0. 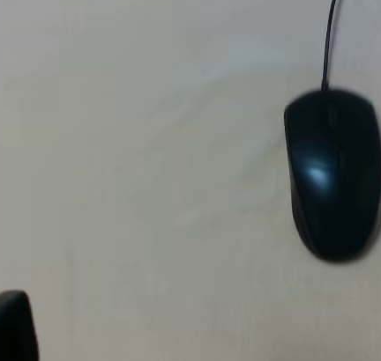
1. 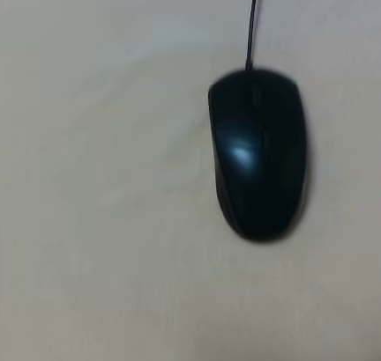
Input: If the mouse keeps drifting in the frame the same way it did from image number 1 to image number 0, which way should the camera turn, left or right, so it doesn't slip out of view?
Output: right
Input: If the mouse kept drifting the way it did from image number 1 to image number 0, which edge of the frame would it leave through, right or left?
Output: right
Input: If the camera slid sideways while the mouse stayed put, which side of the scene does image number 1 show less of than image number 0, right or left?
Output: left
